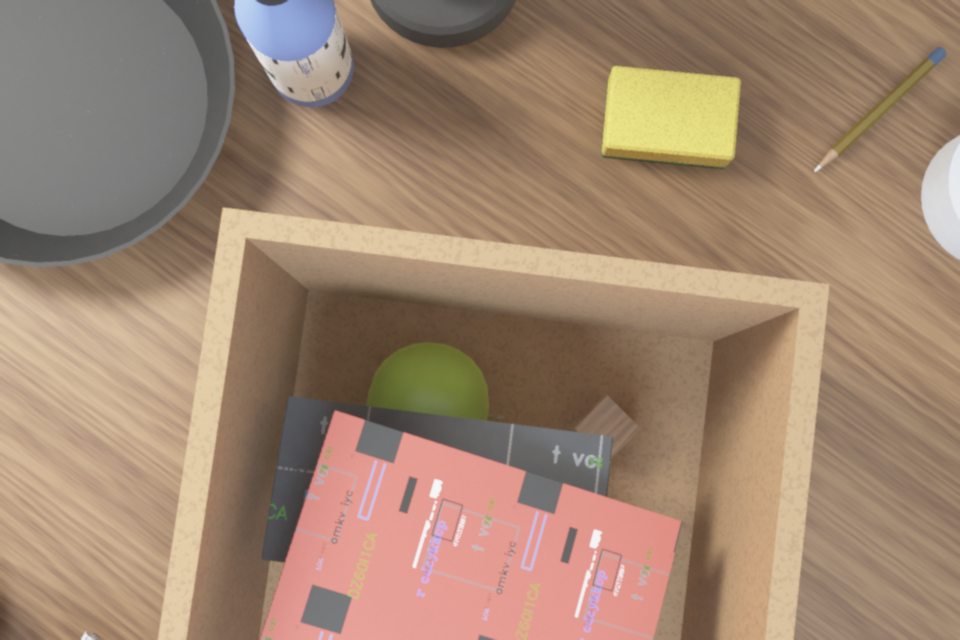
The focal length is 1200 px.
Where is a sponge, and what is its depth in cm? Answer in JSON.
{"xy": [670, 117], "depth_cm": 78.5}
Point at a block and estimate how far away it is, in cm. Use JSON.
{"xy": [608, 423], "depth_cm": 76.5}
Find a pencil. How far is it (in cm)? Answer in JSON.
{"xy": [883, 106], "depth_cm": 81.1}
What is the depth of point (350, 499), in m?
0.626
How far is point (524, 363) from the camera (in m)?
0.799
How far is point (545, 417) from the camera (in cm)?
79.6
